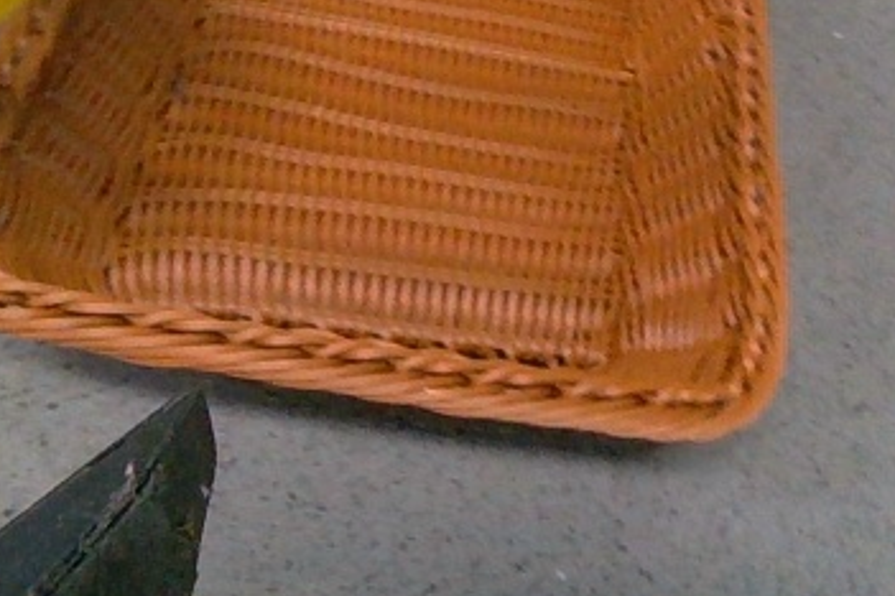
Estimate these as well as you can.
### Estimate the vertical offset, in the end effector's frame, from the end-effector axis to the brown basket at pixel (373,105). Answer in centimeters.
9.2 cm down

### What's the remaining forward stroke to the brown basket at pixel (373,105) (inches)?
Approx. 10.4 in

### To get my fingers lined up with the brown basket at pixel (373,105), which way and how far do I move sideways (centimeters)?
6.7 cm left

